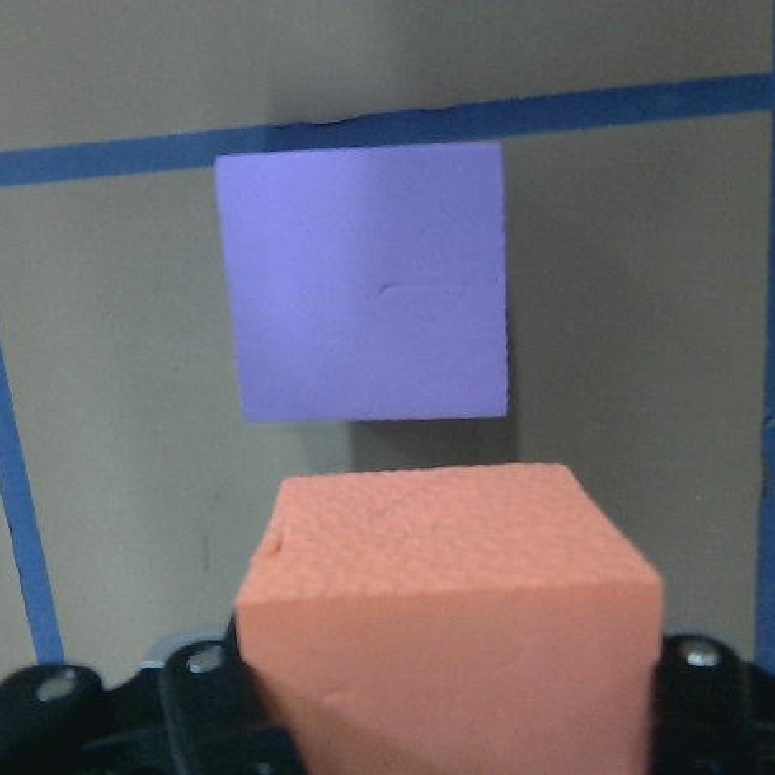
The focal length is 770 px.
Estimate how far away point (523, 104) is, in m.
0.214
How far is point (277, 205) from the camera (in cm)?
16.3
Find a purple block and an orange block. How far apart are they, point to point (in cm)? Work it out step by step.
Purple block: pixel (365, 254), depth ≈ 16.5 cm
Orange block: pixel (449, 627), depth ≈ 10.6 cm
Difference across the image ≈ 6.3 cm
Depth difference = 16.5 - 10.6 = 5.9 cm
Distance = √(difference across the image² + depth difference²) = √(6.3² + 5.9²) = 8.6 cm
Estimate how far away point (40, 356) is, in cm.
23.7
